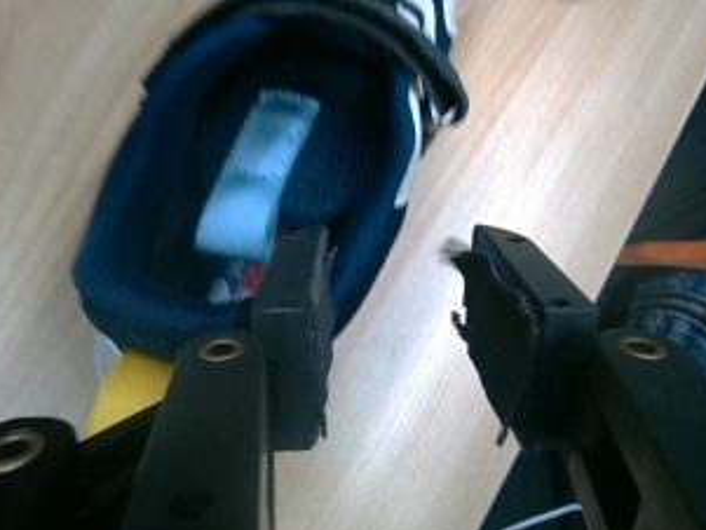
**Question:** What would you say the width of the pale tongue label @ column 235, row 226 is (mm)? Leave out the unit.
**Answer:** 18

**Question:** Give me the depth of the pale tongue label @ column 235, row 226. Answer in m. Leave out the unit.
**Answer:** 0.138

